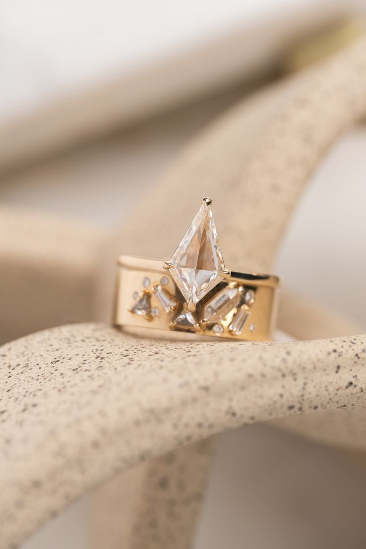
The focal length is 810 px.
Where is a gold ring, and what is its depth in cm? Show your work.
Location: (196, 290)
Endpoints: (118, 280), (275, 300)
Size in pixels = √((275 − 118)² + (300 − 280)²) = 158 px
Physical size ≈ 2.0 cm
Distance from the camera = focal length × physical size ÷ size in pixels = 810 × 2.0 ÷ 158 = 10.3 cm
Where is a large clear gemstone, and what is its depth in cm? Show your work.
Location: (199, 258)
Endpoints: (190, 305), (206, 205)
Size in pixels = √((206 − 190)² + (305 − 205)²) = 101 px
Physical size ≈ 1.2 cm
Distance from the camera = focal length × physical size ÷ size in pixels = 810 × 1.2 ÷ 101 = 9.6 cm
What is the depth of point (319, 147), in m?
0.121
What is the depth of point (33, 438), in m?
0.077
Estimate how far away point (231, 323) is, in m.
0.103
